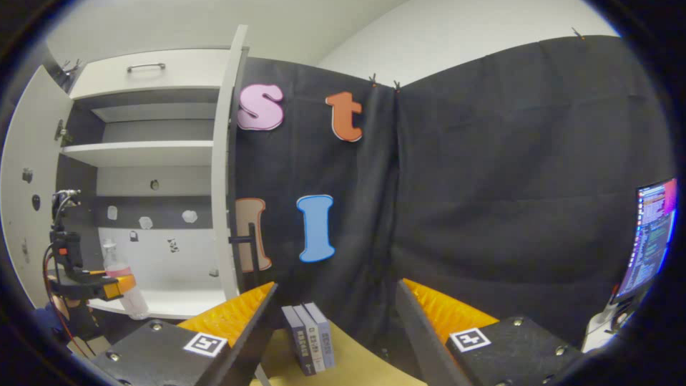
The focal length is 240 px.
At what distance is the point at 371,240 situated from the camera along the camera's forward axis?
1.001m

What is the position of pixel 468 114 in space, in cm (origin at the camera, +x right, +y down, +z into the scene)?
(52.4, -36.5, 79.5)

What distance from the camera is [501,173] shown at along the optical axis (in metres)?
0.660

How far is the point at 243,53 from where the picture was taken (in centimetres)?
50.7

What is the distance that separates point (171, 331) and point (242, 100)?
959 millimetres

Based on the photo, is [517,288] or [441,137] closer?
[517,288]

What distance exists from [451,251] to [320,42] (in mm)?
3058

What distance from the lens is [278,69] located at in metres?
0.937

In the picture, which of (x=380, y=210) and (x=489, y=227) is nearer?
(x=489, y=227)

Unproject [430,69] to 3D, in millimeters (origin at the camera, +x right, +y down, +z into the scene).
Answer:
(608, -951, 1282)

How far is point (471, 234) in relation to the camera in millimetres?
712

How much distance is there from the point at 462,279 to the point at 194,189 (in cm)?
98.3

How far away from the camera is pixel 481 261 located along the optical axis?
25.67 inches

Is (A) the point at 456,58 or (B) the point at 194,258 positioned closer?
(B) the point at 194,258

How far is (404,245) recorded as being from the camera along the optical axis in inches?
37.65

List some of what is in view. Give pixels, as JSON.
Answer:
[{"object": "lit monitor", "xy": [652, 235]}, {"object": "bottle", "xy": [134, 303]}]

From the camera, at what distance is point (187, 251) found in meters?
0.590

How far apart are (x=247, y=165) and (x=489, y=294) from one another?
3.312ft
